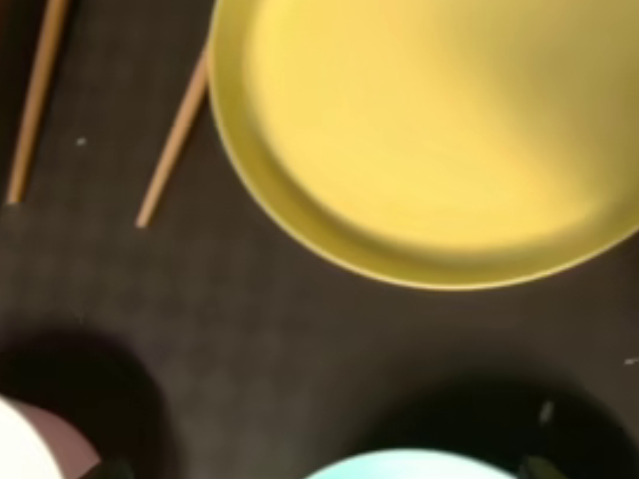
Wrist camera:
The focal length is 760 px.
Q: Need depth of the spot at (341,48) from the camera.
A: About 29.0 centimeters.
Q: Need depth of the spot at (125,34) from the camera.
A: About 32.7 centimeters.
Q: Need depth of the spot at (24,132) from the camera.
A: About 33.0 centimeters.
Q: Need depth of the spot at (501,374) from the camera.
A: About 25.7 centimeters.
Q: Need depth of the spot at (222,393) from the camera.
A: About 28.6 centimeters.
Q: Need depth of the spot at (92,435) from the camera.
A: About 30.0 centimeters.
